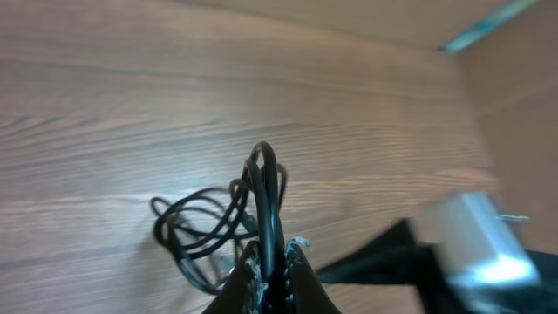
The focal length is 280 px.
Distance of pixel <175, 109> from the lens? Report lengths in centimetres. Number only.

48.2

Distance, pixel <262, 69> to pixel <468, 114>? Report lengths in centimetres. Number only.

64.7

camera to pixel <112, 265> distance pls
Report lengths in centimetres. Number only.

38.3

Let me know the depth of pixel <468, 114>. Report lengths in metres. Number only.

0.831

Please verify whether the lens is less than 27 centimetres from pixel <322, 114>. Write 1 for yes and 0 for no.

0

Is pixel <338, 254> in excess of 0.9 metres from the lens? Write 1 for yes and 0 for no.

0

